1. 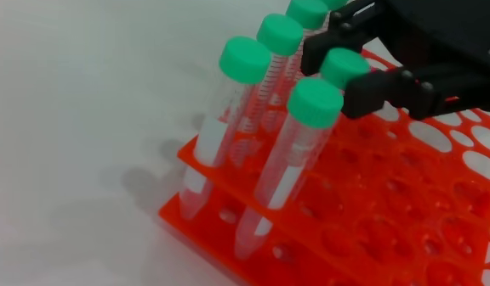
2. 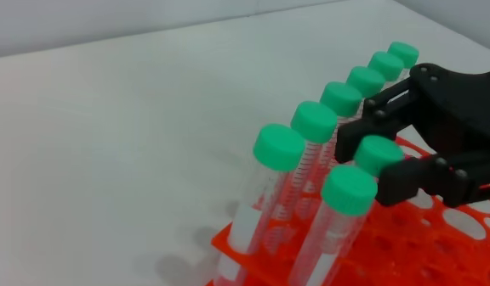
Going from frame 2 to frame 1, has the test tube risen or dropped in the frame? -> risen
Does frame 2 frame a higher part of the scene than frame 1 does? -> yes
